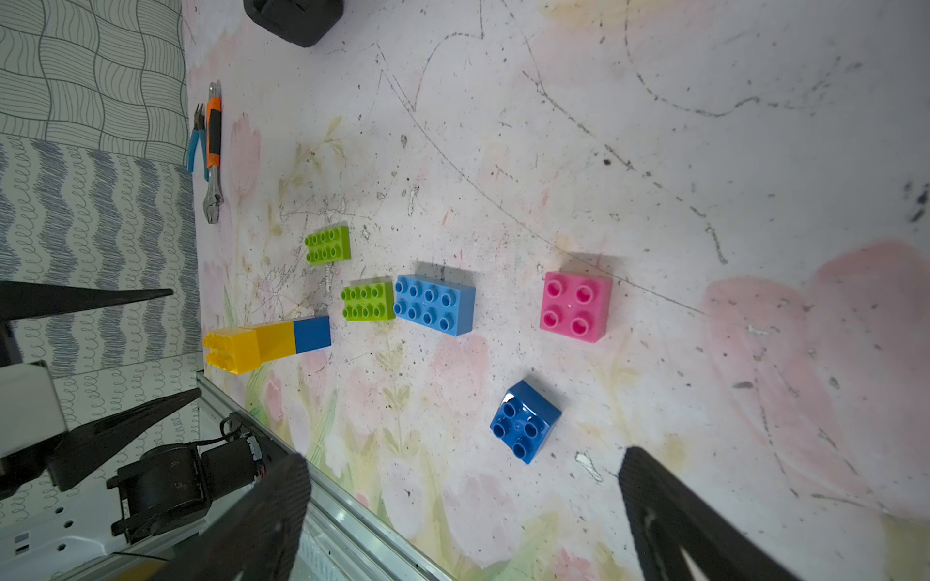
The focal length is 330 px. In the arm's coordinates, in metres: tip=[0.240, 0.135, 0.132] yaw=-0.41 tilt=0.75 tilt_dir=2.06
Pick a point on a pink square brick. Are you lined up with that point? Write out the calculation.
Pink square brick: pixel (576, 295)
Where the gripper would land if lowered vertically: (585, 372)
Gap right in the picture ≈ 0.003 m
Gap up in the picture ≈ 0.044 m
Picture right, in the arm's axes = (cos(yaw), sin(yaw)) = (cos(-0.41), sin(-0.41)) = (0.917, -0.399)
Picture up, in the arm's axes = (-sin(yaw), cos(yaw)) = (0.399, 0.917)
Move = gap right × picture right + gap up × picture up = 0.003 × (0.917, -0.399) + 0.044 × (0.399, 0.917) = (0.020, 0.039) m
Goal = tip + move = (0.240, 0.135) + (0.020, 0.039) = (0.260, 0.174) m
Length of the move = √(0.020² + 0.039²) = 0.044 m
Lined up (within 0.02 m)? 0.044 ≥ 0.02, so no
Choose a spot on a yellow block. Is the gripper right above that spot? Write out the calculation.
Yellow block: pixel (276, 333)
Where the gripper would land if lowered vertically: (585, 372)
Gap right in the picture ≈ -0.271 m
Gap up in the picture ≈ -0.001 m
Picture right, in the arm's axes = (cos(yaw), sin(yaw)) = (cos(-0.41), sin(-0.41)) = (0.917, -0.399)
Picture up, in the arm's axes = (-sin(yaw), cos(yaw)) = (0.399, 0.917)
Move = gap right × picture right + gap up × picture up = -0.271 × (0.917, -0.399) + (-0.001) × (0.399, 0.917) = (-0.249, 0.107) m
Goal = tip + move = (0.240, 0.135) + (-0.249, 0.107) = (-0.009, 0.242) m
Length of the move = √((-0.249)² + 0.107²) = 0.271 m
Lined up (within 0.02 m)? 0.271 ≥ 0.02, so no
